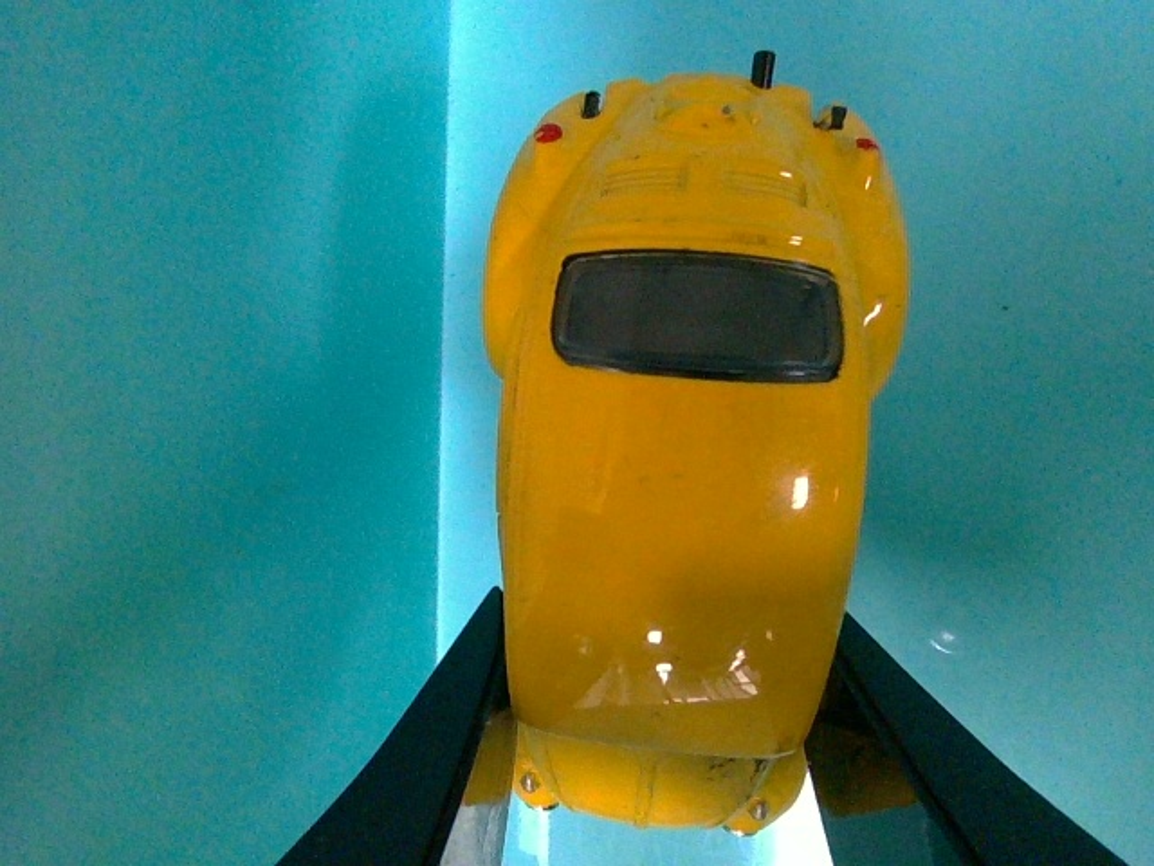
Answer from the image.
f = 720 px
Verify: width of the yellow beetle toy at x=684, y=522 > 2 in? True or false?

False.

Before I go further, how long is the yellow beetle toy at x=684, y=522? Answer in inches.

Around 3.5 in, longest side.

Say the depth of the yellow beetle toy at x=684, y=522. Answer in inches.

Maybe 2.7 in.

